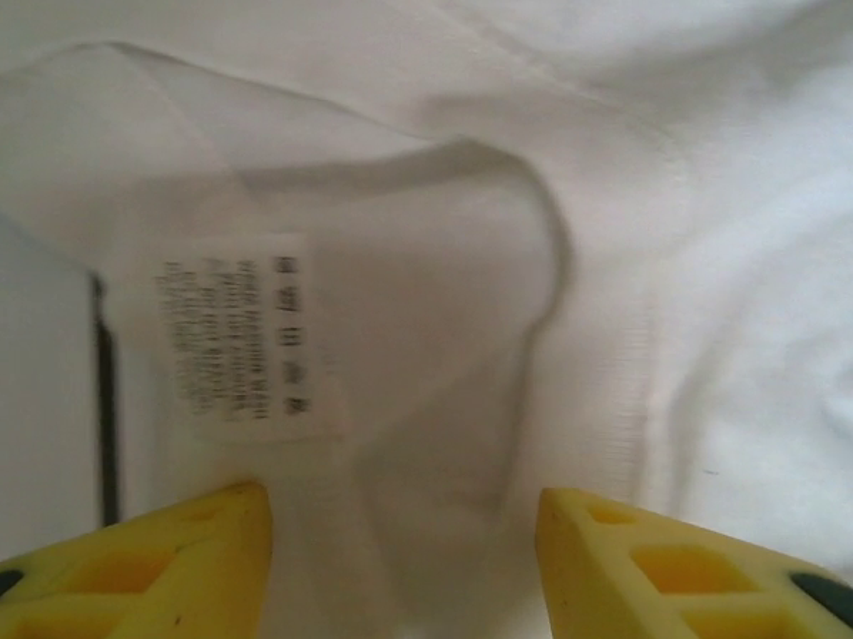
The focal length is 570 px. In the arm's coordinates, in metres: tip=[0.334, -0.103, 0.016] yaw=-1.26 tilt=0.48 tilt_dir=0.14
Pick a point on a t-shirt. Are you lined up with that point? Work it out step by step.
T-shirt: pixel (625, 134)
Where the gripper would land: (399, 503)
Error right in the image ≈ 0.041 m
Error up in the image ≈ 0.066 m
Image right, in the arm's axes = (cos(yaw), sin(yaw)) = (cos(-1.26), sin(-1.26)) = (0.306, -0.952)
Image up, in the arm's axes = (-sin(yaw), cos(yaw)) = (0.952, 0.306)
Move = error right × image right + error up × image up = 0.041 × (0.306, -0.952) + 0.066 × (0.952, 0.306) = (0.075, -0.019) m
New position = tip + move = (0.334, -0.103) + (0.075, -0.019) = (0.409, -0.122) m
Distance to move = √(0.075² + (-0.019)²) = 0.077 m
Lined up (within 0.02 m)? 0.077 ≥ 0.02, so no
